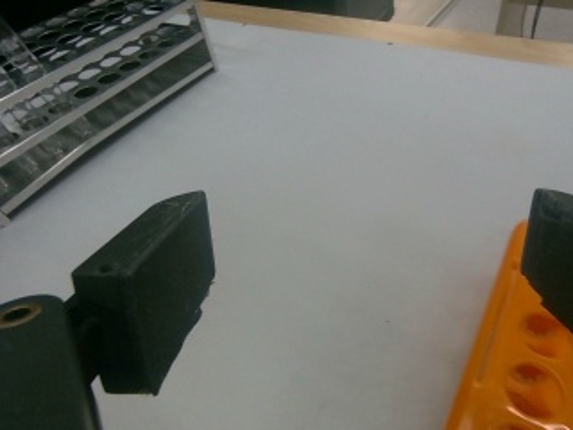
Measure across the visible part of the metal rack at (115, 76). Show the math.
Actual span ≈ 11.3 cm
Opposite edges: (29, 29), (106, 135)
Apparent span = √((106 − 29)² + (135 − 29)²) = 131 px
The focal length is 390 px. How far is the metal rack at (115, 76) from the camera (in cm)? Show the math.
Distance = focal length × actual span / apparent span = 390 × 11.3 / 131 = 33.6 cm
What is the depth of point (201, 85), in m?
0.395
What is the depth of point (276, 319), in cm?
20.9
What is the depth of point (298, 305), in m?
0.214
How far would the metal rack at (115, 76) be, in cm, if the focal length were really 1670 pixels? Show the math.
Distance = focal length × actual span / apparent span = 1670 × 11.3 / 131 = 144.1 cm
